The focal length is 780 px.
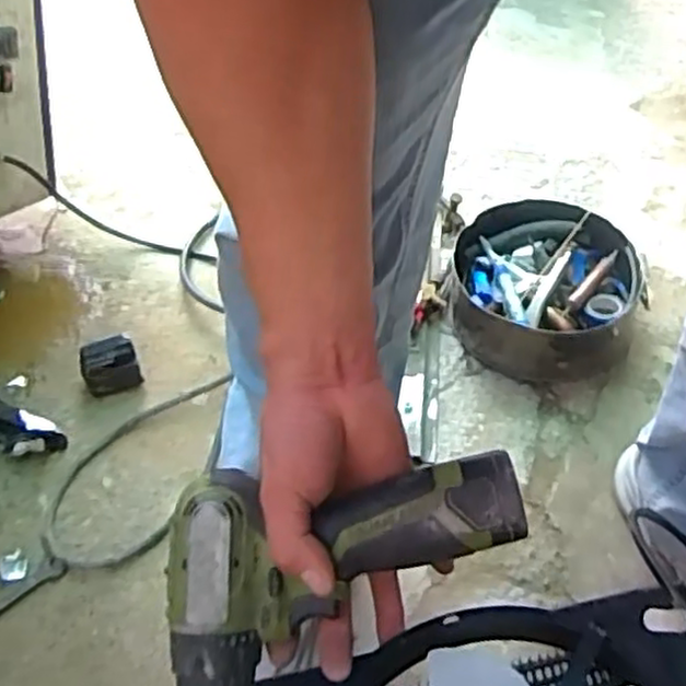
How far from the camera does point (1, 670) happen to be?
0.745 metres

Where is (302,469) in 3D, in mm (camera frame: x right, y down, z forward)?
(-18, 65, 427)

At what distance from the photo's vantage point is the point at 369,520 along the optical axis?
43.1 cm

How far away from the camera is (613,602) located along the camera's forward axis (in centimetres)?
45.5

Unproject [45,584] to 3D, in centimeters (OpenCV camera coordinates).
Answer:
(-26.6, 21.8, 79.3)

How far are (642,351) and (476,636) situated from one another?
56.6cm

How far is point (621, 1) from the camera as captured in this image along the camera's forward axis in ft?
5.440

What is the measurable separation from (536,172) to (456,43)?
0.779m

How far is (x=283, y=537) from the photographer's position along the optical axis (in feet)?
1.383

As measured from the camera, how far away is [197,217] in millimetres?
1142

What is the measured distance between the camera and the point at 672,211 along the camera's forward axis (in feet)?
3.623

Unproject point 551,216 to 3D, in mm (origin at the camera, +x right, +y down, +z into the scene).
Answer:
(279, -170, 990)

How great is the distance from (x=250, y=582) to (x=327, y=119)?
245 mm

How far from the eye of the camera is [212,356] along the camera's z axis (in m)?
0.987

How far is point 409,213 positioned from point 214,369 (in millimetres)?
468

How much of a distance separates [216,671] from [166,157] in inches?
36.10

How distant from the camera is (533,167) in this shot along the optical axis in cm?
120.5
